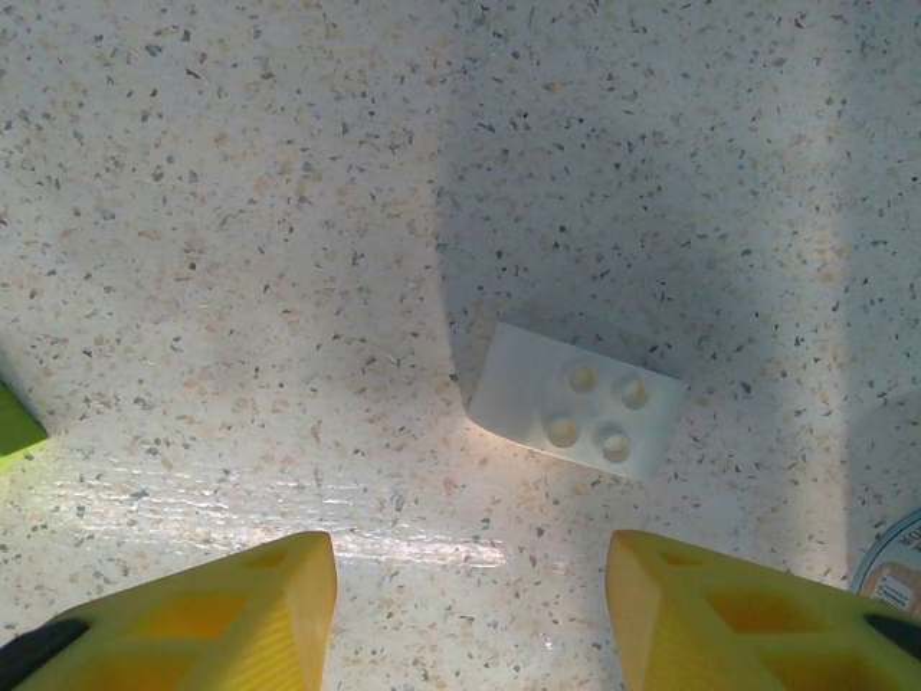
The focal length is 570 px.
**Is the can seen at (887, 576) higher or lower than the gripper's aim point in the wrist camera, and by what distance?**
Down 0.077 m

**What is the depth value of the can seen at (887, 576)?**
Roughly 0.185 m

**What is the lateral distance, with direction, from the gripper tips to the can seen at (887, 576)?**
Right 0.139 m

